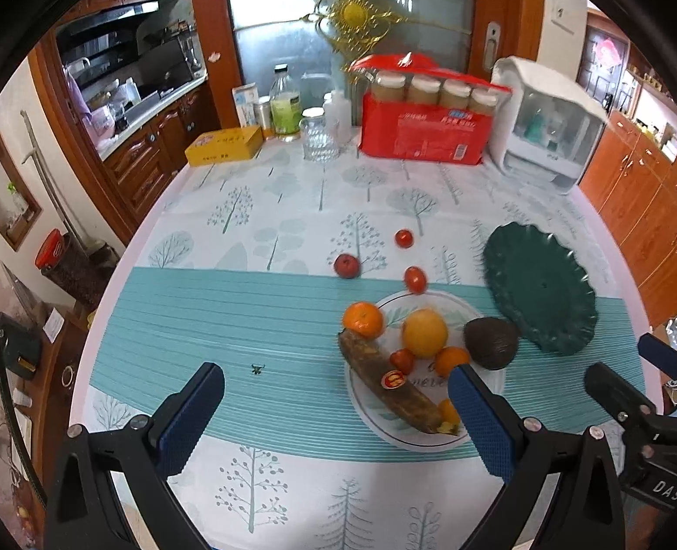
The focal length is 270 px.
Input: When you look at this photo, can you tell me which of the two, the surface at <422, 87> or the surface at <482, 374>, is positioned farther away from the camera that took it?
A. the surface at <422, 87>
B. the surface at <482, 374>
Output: A. the surface at <422, 87>
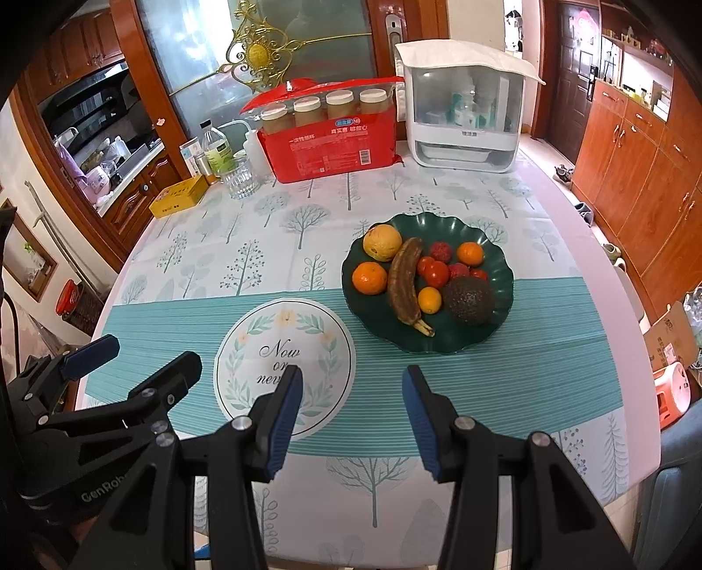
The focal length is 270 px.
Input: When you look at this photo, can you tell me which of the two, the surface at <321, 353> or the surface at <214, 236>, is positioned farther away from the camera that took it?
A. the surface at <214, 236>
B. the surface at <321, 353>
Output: A. the surface at <214, 236>
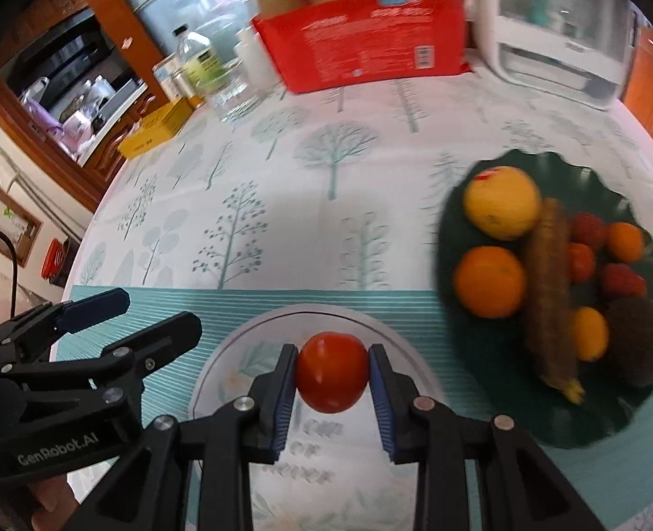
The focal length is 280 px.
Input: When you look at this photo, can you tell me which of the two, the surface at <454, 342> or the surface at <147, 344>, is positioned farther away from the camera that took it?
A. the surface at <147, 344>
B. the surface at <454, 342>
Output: B. the surface at <454, 342>
